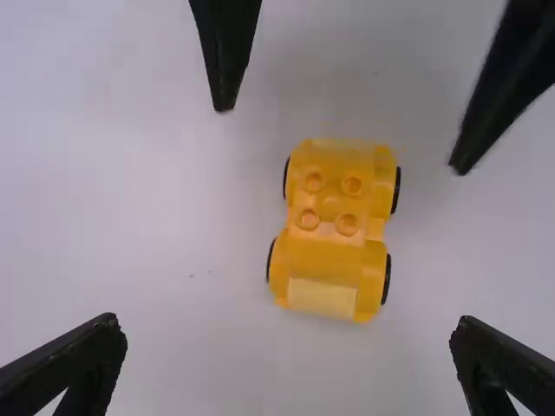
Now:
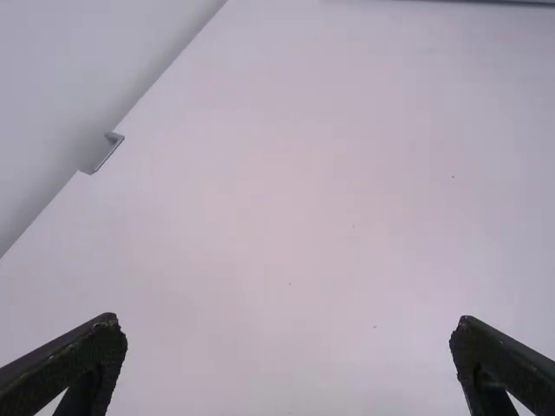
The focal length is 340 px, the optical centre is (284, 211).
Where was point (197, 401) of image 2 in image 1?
out of view
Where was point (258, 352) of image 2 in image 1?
[172, 377]
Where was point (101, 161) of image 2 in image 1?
out of view
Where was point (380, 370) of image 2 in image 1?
[332, 359]
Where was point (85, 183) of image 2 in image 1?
out of view
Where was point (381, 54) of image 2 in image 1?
out of view
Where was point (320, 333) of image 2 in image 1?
[247, 330]
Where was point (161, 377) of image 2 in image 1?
out of view
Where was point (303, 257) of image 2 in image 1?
[204, 232]
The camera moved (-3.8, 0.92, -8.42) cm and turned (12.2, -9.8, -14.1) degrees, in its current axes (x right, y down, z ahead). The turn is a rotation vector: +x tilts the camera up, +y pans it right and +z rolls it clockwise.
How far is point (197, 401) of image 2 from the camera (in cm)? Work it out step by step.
In image 1: out of view, so can't triangulate
Depth by eye: about 25.5 cm
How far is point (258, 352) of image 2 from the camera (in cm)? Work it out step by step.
In image 1: (172, 377)
Lens distortion: small
Corrected for the turn = (172, 377) rotated by (-12.2, 9.8, 14.1) degrees = (175, 436)
Parallax in y = 436 - 352 = 84 px
Pixels from centre = 436 - 211 = 225 px
Depth = (focal length * move down - pixels from centre * move ahead) / parallax = (340 * 0.92 - 225 * (-8.42)) / 84 = (312.8 - (-1894.5)) / 84 = 2207.3 / 84 = 26.3 cm
